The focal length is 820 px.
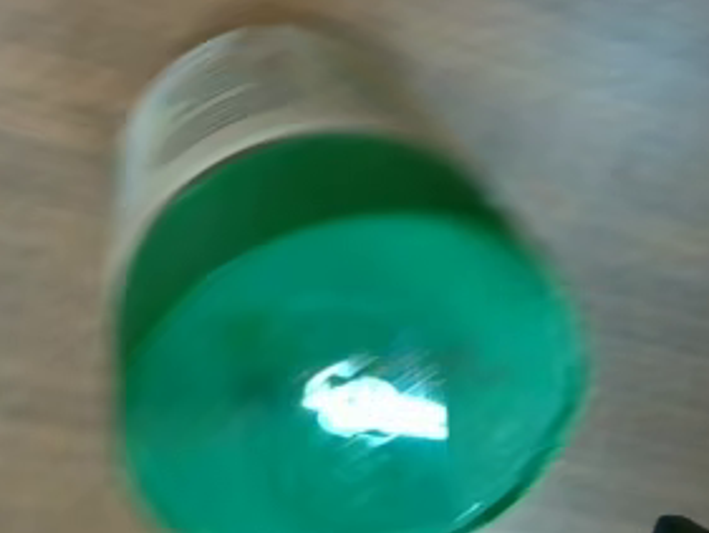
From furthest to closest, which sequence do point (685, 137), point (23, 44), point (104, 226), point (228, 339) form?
1. point (685, 137)
2. point (104, 226)
3. point (23, 44)
4. point (228, 339)

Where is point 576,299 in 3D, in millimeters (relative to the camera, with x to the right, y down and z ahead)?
(58, 9, 224)

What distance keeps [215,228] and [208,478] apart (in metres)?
0.036

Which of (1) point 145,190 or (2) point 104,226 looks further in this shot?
(2) point 104,226

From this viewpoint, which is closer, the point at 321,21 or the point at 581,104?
the point at 321,21

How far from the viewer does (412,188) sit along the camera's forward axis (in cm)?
10.4

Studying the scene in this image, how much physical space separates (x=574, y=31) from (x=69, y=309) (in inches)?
5.16

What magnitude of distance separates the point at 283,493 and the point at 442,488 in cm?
2.4

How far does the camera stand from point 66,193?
17.4cm

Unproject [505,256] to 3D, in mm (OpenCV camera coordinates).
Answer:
(19, -1, 107)

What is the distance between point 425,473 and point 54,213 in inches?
4.06

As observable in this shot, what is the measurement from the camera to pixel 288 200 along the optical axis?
10.2cm

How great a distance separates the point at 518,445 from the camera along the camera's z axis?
12.3 cm

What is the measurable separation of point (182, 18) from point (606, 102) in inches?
3.88

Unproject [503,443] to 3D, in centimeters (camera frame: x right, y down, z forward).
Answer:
(2.1, 2.6, 12.2)

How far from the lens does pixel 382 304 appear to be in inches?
4.11

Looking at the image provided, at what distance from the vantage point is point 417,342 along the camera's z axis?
4.27 inches

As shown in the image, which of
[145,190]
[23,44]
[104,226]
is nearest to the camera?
[145,190]

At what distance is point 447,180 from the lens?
4.32 inches

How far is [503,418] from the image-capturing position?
0.391 ft

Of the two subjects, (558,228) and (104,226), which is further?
(558,228)

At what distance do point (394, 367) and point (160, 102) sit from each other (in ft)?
0.250

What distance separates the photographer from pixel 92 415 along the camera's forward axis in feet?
0.682
